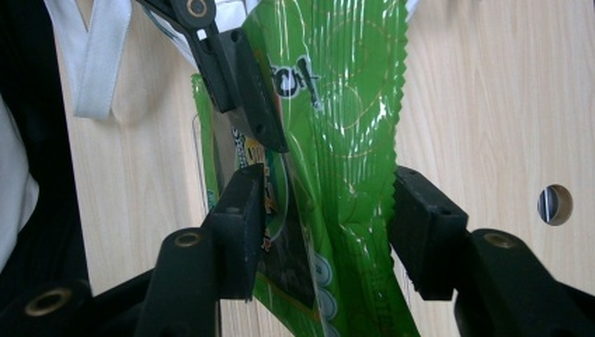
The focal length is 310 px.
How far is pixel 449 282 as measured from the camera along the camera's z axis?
0.301 ft

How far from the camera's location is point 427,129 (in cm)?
33.7

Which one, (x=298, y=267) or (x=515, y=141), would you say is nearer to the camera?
(x=298, y=267)

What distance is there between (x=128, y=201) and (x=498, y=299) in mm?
304

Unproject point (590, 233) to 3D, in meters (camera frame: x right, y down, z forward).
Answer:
(0.359, 0.080, 0.372)

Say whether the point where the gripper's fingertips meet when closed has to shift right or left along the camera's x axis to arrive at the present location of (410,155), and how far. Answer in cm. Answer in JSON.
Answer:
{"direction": "right", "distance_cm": 11.6}

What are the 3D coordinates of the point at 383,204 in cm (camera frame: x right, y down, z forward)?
(1.8, 0.8, 6.3)

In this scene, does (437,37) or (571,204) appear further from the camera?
(571,204)

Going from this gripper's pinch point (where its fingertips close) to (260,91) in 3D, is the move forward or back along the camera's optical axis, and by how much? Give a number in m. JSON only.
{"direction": "back", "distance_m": 0.038}

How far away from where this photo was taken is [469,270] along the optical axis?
81 millimetres

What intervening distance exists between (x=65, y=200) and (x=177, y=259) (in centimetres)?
36.2

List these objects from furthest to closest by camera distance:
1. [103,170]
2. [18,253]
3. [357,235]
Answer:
1. [18,253]
2. [103,170]
3. [357,235]

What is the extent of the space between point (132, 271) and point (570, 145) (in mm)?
510

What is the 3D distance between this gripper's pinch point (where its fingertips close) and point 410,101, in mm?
262

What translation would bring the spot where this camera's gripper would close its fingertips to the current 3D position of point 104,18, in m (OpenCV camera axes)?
(-0.149, -0.115, 0.108)

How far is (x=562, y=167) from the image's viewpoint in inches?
14.37

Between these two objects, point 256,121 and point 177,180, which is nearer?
point 256,121

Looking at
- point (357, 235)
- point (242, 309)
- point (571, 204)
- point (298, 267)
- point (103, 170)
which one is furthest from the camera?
point (571, 204)

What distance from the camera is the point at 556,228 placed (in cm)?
36.5

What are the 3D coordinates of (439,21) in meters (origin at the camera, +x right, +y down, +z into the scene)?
(0.160, -0.163, 0.338)

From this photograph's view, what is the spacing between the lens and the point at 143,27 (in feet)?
0.952

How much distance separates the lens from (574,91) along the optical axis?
14.43 inches

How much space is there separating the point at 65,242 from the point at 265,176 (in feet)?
1.197

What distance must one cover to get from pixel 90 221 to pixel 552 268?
0.513 meters

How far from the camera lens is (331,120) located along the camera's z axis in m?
0.060

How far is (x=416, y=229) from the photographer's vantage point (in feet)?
0.305

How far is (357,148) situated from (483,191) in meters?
0.354
